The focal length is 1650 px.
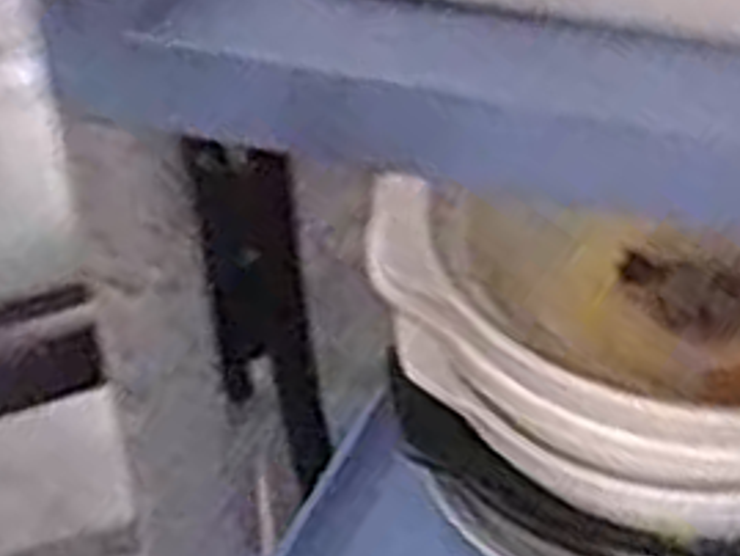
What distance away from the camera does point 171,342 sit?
0.742 meters

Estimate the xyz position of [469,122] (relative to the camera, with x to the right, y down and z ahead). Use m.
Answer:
(0.036, -0.057, 0.607)

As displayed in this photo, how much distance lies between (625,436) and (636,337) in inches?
4.50

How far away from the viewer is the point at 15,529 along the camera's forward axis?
169.8cm

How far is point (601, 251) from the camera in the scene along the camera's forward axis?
0.887 m

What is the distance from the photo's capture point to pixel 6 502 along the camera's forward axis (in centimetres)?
171.2

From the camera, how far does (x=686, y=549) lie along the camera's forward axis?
2.585ft

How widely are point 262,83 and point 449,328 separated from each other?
7.86 inches

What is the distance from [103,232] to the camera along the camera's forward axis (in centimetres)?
72.0

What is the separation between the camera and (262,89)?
0.633 meters

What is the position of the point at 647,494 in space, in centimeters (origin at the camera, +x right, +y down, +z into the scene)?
(13.0, 10.2, 77.5)

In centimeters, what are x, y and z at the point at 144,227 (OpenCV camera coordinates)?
(-9.2, -2.2, 71.0)

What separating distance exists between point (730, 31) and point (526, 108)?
0.085m

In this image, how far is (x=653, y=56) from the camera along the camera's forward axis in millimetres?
626

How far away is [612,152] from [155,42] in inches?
7.08

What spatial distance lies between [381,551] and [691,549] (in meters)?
0.157

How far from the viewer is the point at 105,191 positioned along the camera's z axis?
0.709 metres

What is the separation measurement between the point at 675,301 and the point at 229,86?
1.057ft
